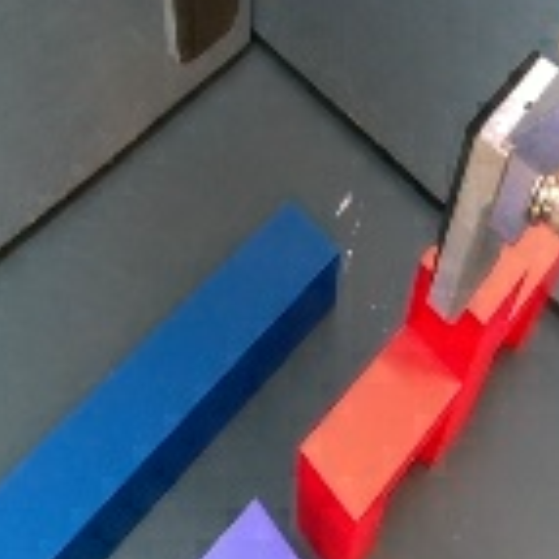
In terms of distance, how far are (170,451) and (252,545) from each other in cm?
7.4

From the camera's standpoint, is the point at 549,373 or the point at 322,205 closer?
the point at 549,373

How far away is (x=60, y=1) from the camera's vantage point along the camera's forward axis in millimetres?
358

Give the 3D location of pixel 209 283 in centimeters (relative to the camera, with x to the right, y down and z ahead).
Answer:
(-3.5, 0.1, 30.5)

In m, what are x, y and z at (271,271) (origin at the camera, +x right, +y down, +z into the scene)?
(-0.004, -0.003, 0.309)

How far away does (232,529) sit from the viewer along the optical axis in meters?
0.221

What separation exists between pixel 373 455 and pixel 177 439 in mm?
93

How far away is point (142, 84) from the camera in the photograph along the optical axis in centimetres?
39.2

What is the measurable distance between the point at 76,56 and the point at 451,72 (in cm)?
22.1

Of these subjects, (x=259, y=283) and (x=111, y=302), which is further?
(x=111, y=302)

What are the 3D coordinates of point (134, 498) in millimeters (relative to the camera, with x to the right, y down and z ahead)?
(-65, 73, 275)

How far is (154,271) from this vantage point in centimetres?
35.4

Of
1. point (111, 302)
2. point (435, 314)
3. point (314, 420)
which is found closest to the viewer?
point (435, 314)

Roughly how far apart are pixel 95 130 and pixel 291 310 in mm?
161

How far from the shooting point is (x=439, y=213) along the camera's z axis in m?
0.373

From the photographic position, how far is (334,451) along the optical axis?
234 millimetres

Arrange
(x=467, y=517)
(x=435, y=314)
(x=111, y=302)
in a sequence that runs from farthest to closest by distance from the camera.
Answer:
1. (x=111, y=302)
2. (x=467, y=517)
3. (x=435, y=314)

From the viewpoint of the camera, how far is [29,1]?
1.143ft

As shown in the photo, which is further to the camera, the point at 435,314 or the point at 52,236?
the point at 52,236

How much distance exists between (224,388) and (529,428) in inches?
6.12

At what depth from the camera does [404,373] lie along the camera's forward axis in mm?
249

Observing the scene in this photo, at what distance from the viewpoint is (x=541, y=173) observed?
0.358ft

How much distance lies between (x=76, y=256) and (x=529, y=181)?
0.977ft
